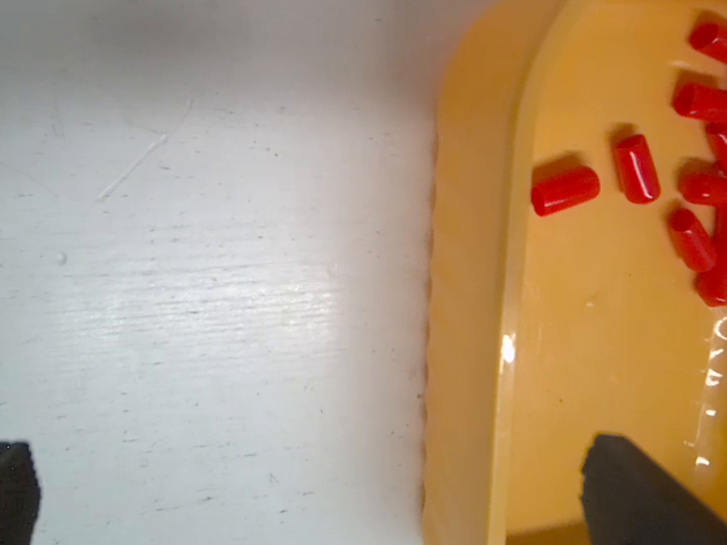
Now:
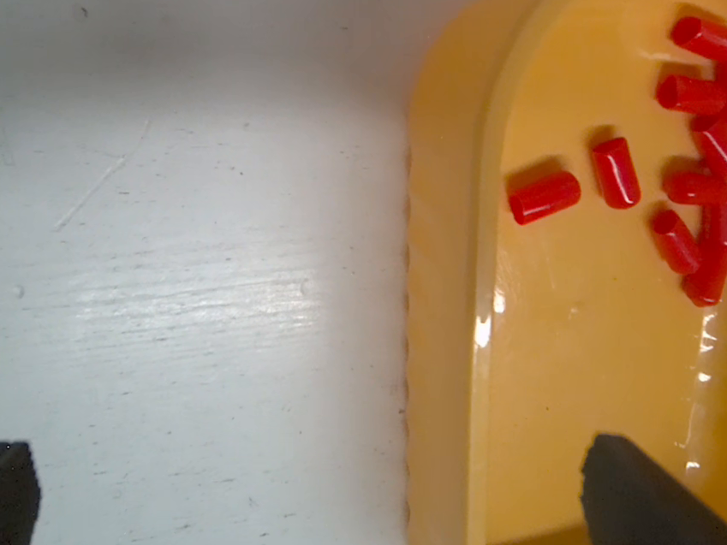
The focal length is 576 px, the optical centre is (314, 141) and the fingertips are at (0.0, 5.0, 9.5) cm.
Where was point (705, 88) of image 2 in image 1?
[720, 96]
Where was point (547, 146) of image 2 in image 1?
[568, 141]
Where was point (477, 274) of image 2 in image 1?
[507, 249]
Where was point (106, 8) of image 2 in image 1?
out of view
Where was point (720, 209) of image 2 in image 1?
out of view
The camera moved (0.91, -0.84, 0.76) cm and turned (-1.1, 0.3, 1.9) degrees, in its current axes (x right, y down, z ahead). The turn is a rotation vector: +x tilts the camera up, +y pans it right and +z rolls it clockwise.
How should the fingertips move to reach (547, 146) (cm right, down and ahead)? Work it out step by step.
Same point in image 1: (568, 141)
Lens distortion: small
Corrected for the turn = (568, 141) rotated by (1.1, -0.3, -1.9) degrees = (564, 122)
Shift in y = 122 - 146 = -24 px
Pixels from centre = 122 - 141 = -19 px
Depth = (focal length · move down - pixels from centre · move ahead) / shift = (576 · (-0.84) - (-19) · 0.76) / (-24) = (-483.84 - (-14.44)) / (-24) = -469.4 / (-24) = 19.6 cm
Right of the camera = (x - centre x) · depth / focal length = (547 - 314) · 19.6 / 576 = 7.9 cm
Down from the camera = (y - centre y) · depth / focal length = (146 - 141) · 19.6 / 576 = 0.2 cm
From the fingertips = (right, down, depth) - fingertips = (7.9, 0.2, 19.6) - (0.0, 5.0, 9.5) = (7.9, -4.8, 10.1) cm
If I closed now, would that point be between the fingertips? no
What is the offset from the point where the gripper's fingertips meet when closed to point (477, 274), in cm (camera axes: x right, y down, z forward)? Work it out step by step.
Same point in image 1: (507, 249)
Lens distortion: small
Corrected for the turn = (507, 249) rotated by (1.1, -0.3, -1.9) degrees = (506, 231)
Shift in y = 231 - 274 = -43 px
Pixels from centre = 231 - 141 = 90 px
Depth = (focal length · move down - pixels from centre · move ahead) / shift = (576 · (-0.84) - 90 · 0.76) / (-43) = (-483.84 - 68.4) / (-43) = -552.24 / (-43) = 12.8 cm
Right of the camera ≈ 3.6 cm
Down from the camera ≈ 2.8 cm
From the fingertips = (right, down, depth) - fingertips = (3.6, 2.8, 12.8) - (0.0, 5.0, 9.5) = (3.6, -2.2, 3.3) cm
If I closed now, would that point be between the fingertips? no
